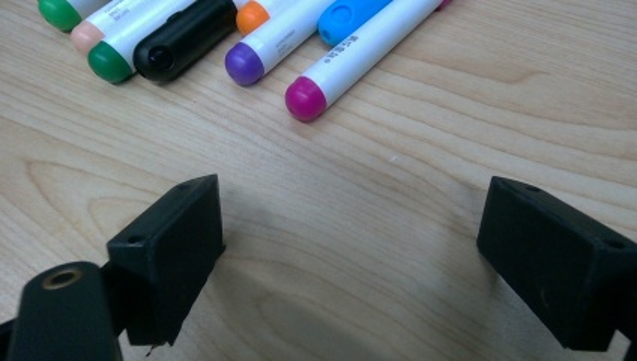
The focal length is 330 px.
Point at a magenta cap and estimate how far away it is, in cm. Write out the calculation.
Pixel: (305, 101)
Opposite edges: (289, 85), (319, 115)
Apparent span = sqrt((319 - 289)^2 + (115 - 85)^2) = 42 px
Physical span ≈ 1.5 cm
Distance = focal length * physical span / apparent span = 330 * 1.5 / 42 = 11.8 cm
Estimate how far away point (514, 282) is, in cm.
7.6
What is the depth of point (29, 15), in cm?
15.4
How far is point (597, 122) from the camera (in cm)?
12.3
